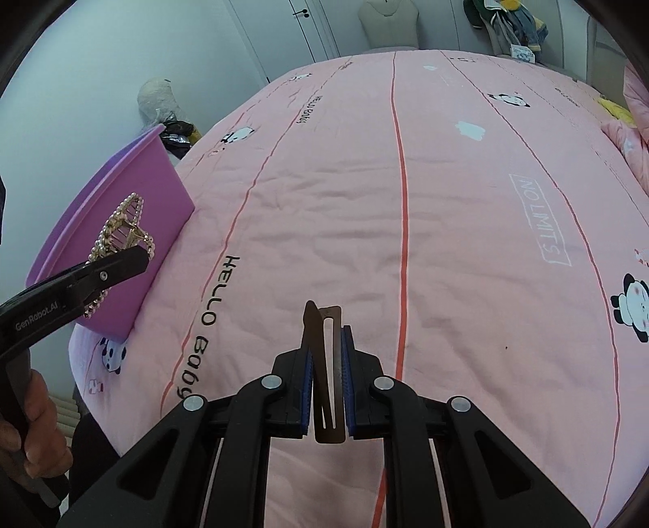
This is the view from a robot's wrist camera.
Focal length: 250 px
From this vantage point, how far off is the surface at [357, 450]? roughly 0.162 m
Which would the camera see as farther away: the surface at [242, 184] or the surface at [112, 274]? the surface at [242, 184]
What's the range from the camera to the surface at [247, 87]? roughly 2.192 m
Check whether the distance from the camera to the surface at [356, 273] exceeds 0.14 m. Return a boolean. true
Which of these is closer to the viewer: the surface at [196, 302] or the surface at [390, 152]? the surface at [196, 302]
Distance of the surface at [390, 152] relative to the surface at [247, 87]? roughly 2.926 m
